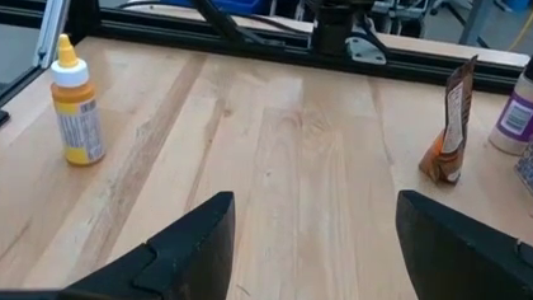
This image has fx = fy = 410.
<question>How wide does the small yellow bottle near (71, 89) measure in centimeters? Just the number.</question>
<answer>3.2</answer>
<question>Estimate the actual length of the small yellow bottle near (71, 89). Give it in centimeters. Just the number.</question>
<answer>11.7</answer>
<question>Calculate the distance from the brown pouch near (440, 164) to the small yellow bottle near (71, 89). Give it in centimeters. Just the number.</question>
<answer>34.2</answer>
